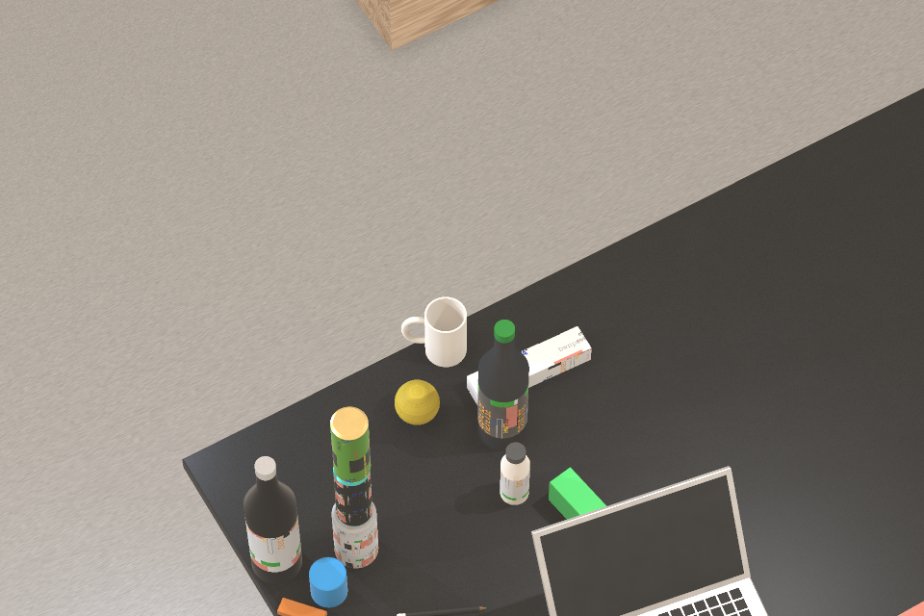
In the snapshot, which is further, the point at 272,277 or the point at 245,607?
the point at 272,277

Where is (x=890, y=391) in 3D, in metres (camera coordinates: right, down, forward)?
(0.666, 0.129, 4.480)

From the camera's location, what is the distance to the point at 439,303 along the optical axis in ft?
14.623

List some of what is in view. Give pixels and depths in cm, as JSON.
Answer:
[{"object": "bottle", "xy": [272, 526], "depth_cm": 414.8}]

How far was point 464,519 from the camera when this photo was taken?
14.317 ft

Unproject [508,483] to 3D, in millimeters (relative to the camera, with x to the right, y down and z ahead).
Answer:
(70, 263, 4322)

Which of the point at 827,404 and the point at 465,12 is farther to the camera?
the point at 465,12

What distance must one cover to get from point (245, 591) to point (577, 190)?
106.2 cm

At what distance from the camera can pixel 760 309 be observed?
4.558m

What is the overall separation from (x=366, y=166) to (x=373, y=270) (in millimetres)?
242

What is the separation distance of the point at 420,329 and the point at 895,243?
3.778ft

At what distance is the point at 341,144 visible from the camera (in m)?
5.685

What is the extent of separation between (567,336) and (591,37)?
1463mm

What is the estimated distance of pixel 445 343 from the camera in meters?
4.441

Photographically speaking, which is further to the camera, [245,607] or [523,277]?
[523,277]

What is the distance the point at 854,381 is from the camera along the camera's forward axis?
14.728 ft

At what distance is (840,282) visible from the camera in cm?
458.4

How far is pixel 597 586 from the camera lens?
4.227 metres
